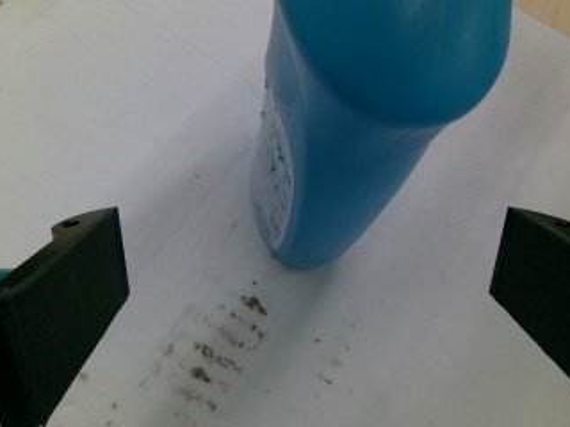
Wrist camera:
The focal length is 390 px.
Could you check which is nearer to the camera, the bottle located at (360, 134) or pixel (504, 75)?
the bottle located at (360, 134)
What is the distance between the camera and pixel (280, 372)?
8.1in
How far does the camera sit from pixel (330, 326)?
8.5in
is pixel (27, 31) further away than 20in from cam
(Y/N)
N
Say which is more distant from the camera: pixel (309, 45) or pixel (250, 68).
pixel (250, 68)
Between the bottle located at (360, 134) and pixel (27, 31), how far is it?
10.8in
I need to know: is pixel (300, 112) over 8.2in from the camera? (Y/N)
N
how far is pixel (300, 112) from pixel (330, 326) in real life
5.7in
